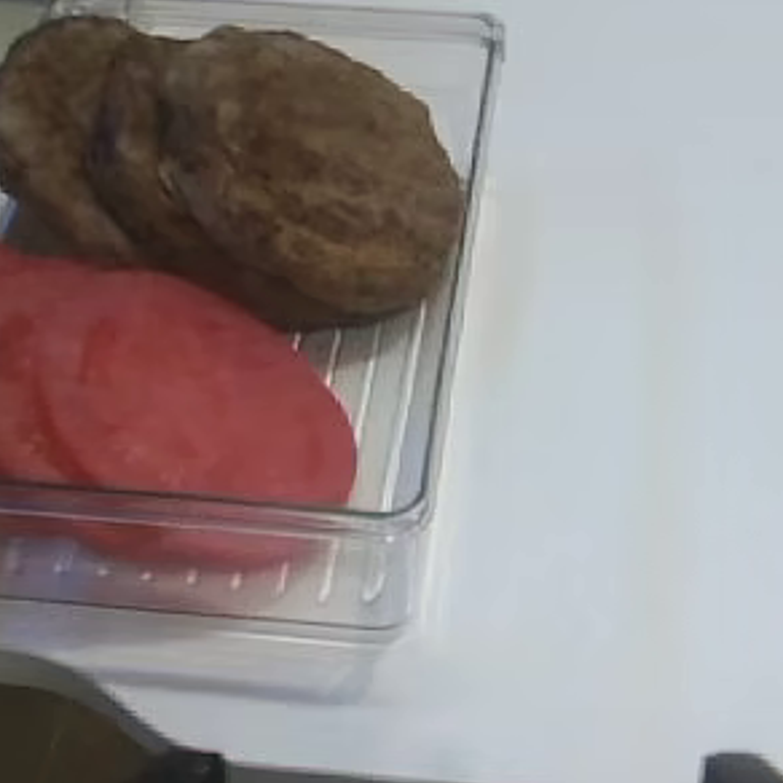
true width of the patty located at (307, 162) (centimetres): 9
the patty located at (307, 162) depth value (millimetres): 358
